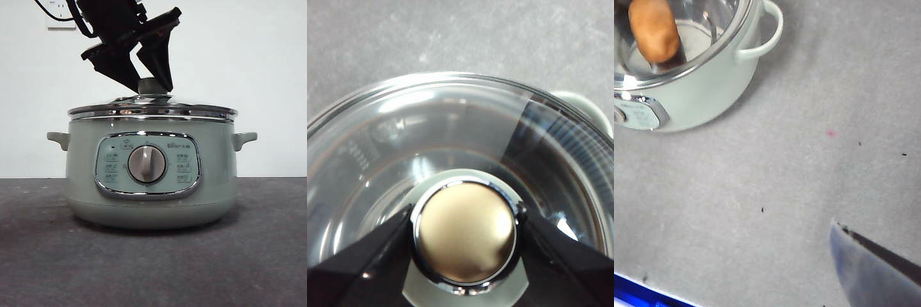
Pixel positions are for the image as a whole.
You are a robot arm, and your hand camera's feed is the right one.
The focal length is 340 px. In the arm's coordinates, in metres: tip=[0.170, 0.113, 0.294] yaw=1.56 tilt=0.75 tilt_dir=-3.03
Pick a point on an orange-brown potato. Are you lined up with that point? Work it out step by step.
Orange-brown potato: pixel (653, 25)
Going straight down, the gripper lands at: (742, 275)
Offset right in the image ≈ -0.092 m
Offset up in the image ≈ 0.261 m
Image right, in the arm's axes = (cos(yaw), sin(yaw)) = (cos(1.56), sin(1.56)) = (0.011, 1.000)
Image up, in the arm's axes = (-sin(yaw), cos(yaw)) = (-1.000, 0.011)
Move = offset right × image right + offset up × image up = -0.092 × (0.011, 1.000) + 0.261 × (-1.000, 0.011) = (-0.262, -0.089) m
Goal = tip + move = (0.170, 0.113) + (-0.262, -0.089) = (-0.092, 0.024) m
Length of the move = √((-0.262)² + (-0.089)²) = 0.277 m
Lined up (within 0.02 m)? 0.277 ≥ 0.02, so no
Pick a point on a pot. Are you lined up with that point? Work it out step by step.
Pot: pixel (690, 96)
Going straight down, the gripper lands at: (742, 275)
Offset right in the image ≈ -0.051 m
Offset up in the image ≈ 0.180 m
Image right, in the arm's axes = (cos(yaw), sin(yaw)) = (cos(1.56), sin(1.56)) = (0.011, 1.000)
Image up, in the arm's axes = (-sin(yaw), cos(yaw)) = (-1.000, 0.011)
Move = offset right × image right + offset up × image up = -0.051 × (0.011, 1.000) + 0.180 × (-1.000, 0.011) = (-0.181, -0.049) m
Goal = tip + move = (0.170, 0.113) + (-0.181, -0.049) = (-0.011, 0.064) m
Length of the move = √((-0.181)² + (-0.049)²) = 0.188 m
Lined up (within 0.02 m)? 0.188 ≥ 0.02, so no
